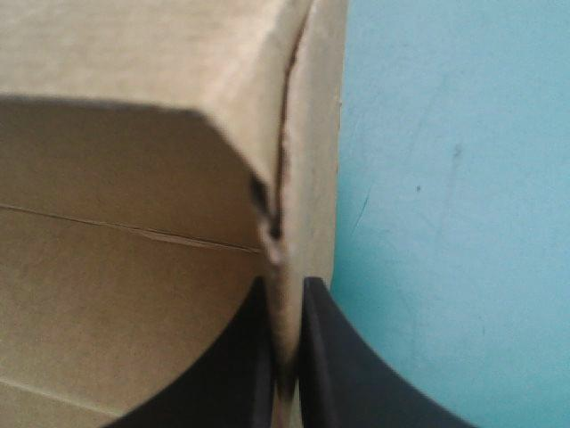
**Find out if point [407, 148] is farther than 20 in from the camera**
No.

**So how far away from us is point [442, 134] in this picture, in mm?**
309 mm.

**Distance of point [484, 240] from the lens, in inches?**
11.7 in.

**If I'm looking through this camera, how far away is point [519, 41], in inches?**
12.1 in.

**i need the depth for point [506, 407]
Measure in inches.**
11.2 in.

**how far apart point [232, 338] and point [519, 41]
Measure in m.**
0.310 m.

